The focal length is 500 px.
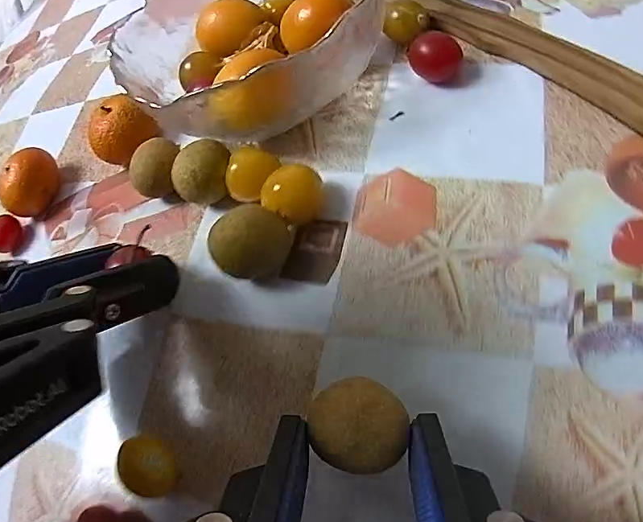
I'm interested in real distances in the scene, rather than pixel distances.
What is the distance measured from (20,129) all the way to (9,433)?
0.307 m

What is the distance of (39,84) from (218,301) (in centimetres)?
28.7

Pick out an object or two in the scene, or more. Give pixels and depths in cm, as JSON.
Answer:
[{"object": "brown longan", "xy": [358, 425], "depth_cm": 10.8}]

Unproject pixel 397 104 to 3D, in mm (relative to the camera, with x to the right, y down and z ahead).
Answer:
(30, -65, 196)

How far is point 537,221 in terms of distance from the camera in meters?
0.154

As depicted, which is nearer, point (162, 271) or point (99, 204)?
point (162, 271)

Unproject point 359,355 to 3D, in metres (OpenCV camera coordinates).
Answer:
(0.012, 0.030, 0.154)

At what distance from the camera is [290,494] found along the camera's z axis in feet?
0.285

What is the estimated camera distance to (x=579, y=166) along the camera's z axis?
0.516 feet

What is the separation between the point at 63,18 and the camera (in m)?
0.381

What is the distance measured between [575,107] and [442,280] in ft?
0.299

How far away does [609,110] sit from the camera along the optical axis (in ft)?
0.523

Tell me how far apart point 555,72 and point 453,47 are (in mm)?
42

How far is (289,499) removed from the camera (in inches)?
3.35

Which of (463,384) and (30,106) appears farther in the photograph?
(30,106)

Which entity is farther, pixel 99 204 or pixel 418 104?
pixel 99 204

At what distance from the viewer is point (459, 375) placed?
0.140 metres

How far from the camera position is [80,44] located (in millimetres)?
337
